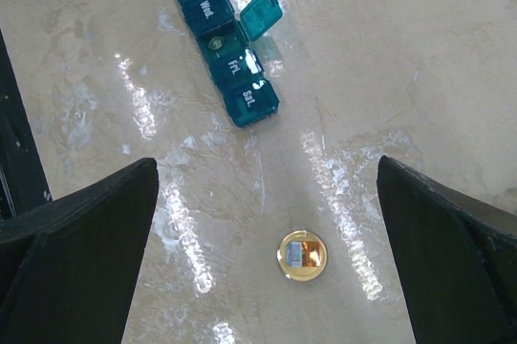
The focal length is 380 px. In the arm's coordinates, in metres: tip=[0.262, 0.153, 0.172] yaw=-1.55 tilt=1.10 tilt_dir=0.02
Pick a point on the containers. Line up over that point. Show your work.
Containers: pixel (207, 14)
Where the gripper would land: (270, 185)
Offset right in the picture ≈ -0.051 m
Offset up in the picture ≈ 0.139 m
Picture right, in the arm's axes = (cos(yaw), sin(yaw)) = (cos(-1.55), sin(-1.55)) = (0.021, -1.000)
Picture up, in the arm's axes = (-sin(yaw), cos(yaw)) = (1.000, 0.021)
Move = offset right × picture right + offset up × picture up = -0.051 × (0.021, -1.000) + 0.139 × (1.000, 0.021) = (0.138, 0.054) m
Goal = tip + move = (0.262, 0.153) + (0.138, 0.054) = (0.400, 0.207) m
Length of the move = √(0.138² + 0.054²) = 0.148 m
Lined up already (within 0.02 m)? 0.148 ≥ 0.02, so no
